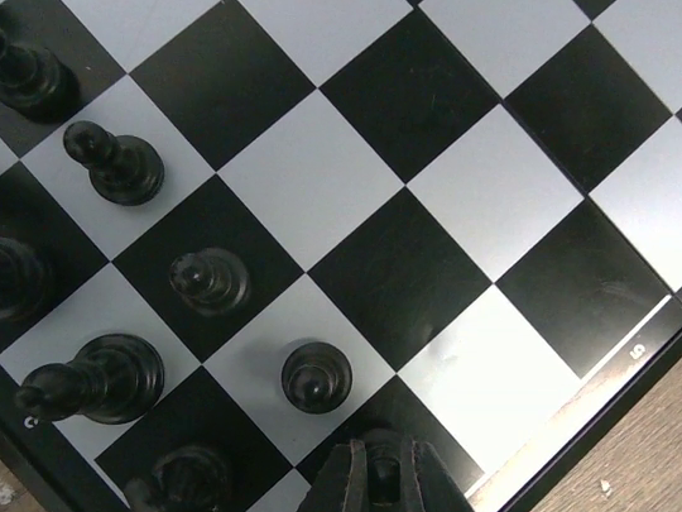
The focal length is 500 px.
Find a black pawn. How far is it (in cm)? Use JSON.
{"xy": [125, 164], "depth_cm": 10.4}
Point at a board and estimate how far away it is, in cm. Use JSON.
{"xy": [500, 192], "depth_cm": 12.0}
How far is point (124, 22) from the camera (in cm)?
11.6
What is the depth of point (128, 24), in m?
0.116
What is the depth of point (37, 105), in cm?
11.0
